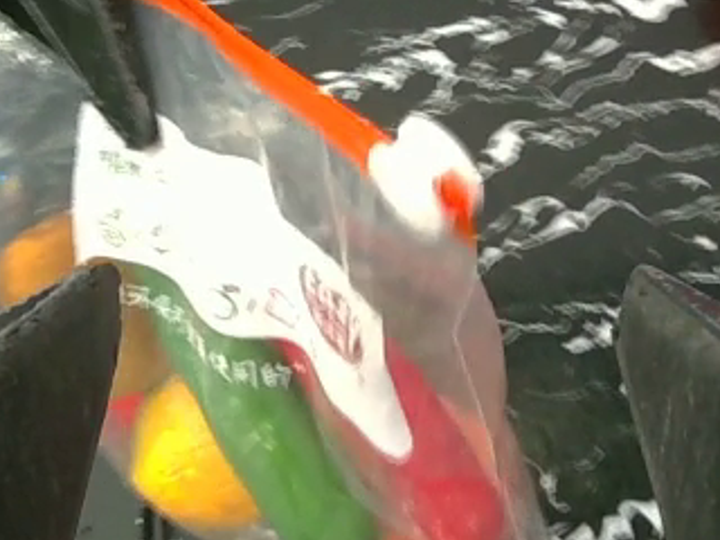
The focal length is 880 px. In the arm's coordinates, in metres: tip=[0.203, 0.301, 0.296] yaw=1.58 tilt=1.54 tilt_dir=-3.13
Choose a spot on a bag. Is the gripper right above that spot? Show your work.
Bag: pixel (316, 361)
Going straight down, the gripper lands at: (408, 411)
Offset right in the picture: about -0.021 m
Offset up in the picture: about 0.014 m
Picture right, in the arm's axes = (cos(yaw), sin(yaw)) = (cos(1.58), sin(1.58)) = (-0.009, 1.000)
Picture up, in the arm's axes = (-sin(yaw), cos(yaw)) = (-1.000, -0.009)
Move = offset right * picture right + offset up * picture up = -0.021 * (-0.009, 1.000) + 0.014 * (-1.000, -0.009) = (-0.014, -0.021) m
Target = tip + move = (0.203, 0.301) + (-0.014, -0.021) = (0.189, 0.280) m
Distance to move = sqrt((-0.014)^2 + (-0.021)^2) = 0.025 m
Lined up (within 0.02 m)? 0.025 >= 0.02, so no
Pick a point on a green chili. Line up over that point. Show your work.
Green chili: pixel (259, 462)
Going straight down, the gripper lands at: (408, 411)
Offset right in the picture: about -0.048 m
Offset up in the picture: about 0.009 m, after correcting for the viewing angle (in raw pixels, the point is below the landing spot)
Picture right, in the arm's axes = (cos(yaw), sin(yaw)) = (cos(1.58), sin(1.58)) = (-0.009, 1.000)
Picture up, in the arm's axes = (-sin(yaw), cos(yaw)) = (-1.000, -0.009)
Move = offset right * picture right + offset up * picture up = -0.048 * (-0.009, 1.000) + 0.009 * (-1.000, -0.009) = (-0.009, -0.048) m
Target = tip + move = (0.203, 0.301) + (-0.009, -0.048) = (0.194, 0.253) m
Distance to move = sqrt((-0.009)^2 + (-0.048)^2) = 0.049 m
Lined up to begin with (within 0.02 m)? 0.049 >= 0.02, so no
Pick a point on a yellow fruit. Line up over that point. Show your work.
Yellow fruit: pixel (169, 462)
Going straight down, the gripper lands at: (408, 411)
Offset right in the picture: about -0.089 m
Offset up in the picture: about 0.024 m, after correcting for the viewing angle (in raw pixels, the point is below the landing spot)
Picture right, in the arm's axes = (cos(yaw), sin(yaw)) = (cos(1.58), sin(1.58)) = (-0.009, 1.000)
Picture up, in the arm's axes = (-sin(yaw), cos(yaw)) = (-1.000, -0.009)
Move = offset right * picture right + offset up * picture up = -0.089 * (-0.009, 1.000) + 0.024 * (-1.000, -0.009) = (-0.023, -0.089) m
Target = tip + move = (0.203, 0.301) + (-0.023, -0.089) = (0.180, 0.212) m
Distance to move = sqrt((-0.023)^2 + (-0.089)^2) = 0.092 m
Lined up to begin with (within 0.02 m)? 0.092 >= 0.02, so no
